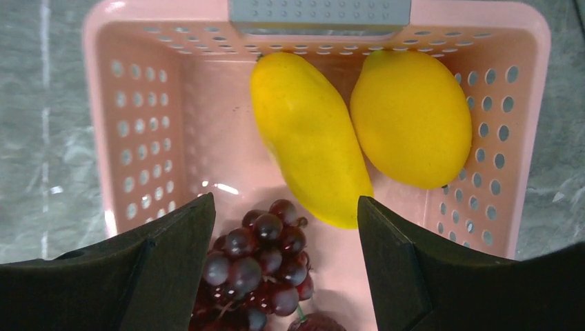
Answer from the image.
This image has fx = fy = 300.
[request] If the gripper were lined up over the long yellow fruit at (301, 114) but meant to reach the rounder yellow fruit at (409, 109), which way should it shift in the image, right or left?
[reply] right
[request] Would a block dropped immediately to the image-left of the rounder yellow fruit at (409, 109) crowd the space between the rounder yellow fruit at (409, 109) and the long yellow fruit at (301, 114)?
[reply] yes
